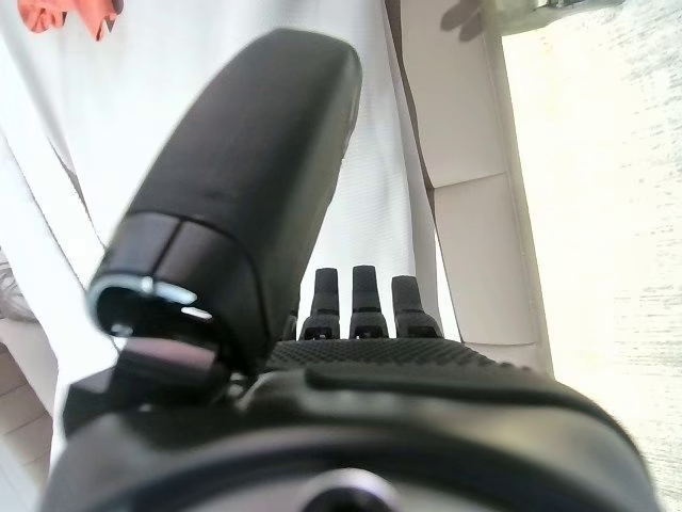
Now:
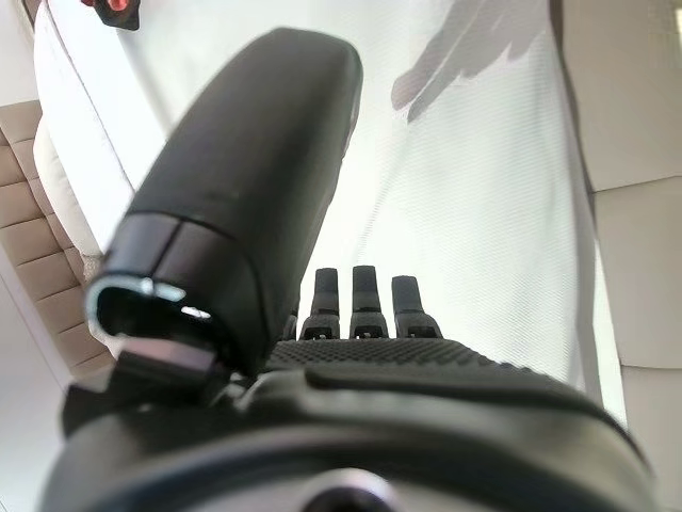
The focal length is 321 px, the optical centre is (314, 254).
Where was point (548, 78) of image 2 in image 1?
[392, 77]
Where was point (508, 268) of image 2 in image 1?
[362, 251]
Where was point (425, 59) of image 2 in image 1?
hidden
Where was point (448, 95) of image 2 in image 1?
hidden
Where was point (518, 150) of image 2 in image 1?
[367, 143]
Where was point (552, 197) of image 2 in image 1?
[397, 187]
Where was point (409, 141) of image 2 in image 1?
hidden
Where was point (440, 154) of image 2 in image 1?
hidden
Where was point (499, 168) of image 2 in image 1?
[351, 157]
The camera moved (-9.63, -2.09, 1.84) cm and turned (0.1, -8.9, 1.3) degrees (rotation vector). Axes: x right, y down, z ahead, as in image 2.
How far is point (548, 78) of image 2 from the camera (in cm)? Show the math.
Match in image 1: (392, 77)
Lens distortion: small
With the camera's turn undone = (392, 77) rotated by (-0.1, 8.9, -1.3) degrees = (443, 66)
Shift in x = 443 − 548 = -105 px
Pixels from centre = 443 − 314 = 129 px
Depth = (focal length × move right − pixels from centre × move ahead) ÷ shift = (321 × (-9.63) − 129 × 1.84) ÷ (-105) = (-3091.23 − 237.36) ÷ (-105) = -3328.59 ÷ (-105) = 31.7 cm
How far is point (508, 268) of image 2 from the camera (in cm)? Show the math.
Match in image 1: (362, 251)
Lens distortion: small
With the camera's turn undone = (362, 251) rotated by (-0.1, 8.9, -1.3) degrees = (415, 250)
Shift in x = 415 − 508 = -93 px
Pixels from centre = 415 − 314 = 101 px
Depth = (focal length × move right − pixels from centre × move ahead) ÷ shift = (321 × (-9.63) − 101 × 1.84) ÷ (-93) = (-3091.23 − 185.84) ÷ (-93) = -3277.07 ÷ (-93) = 35.2 cm
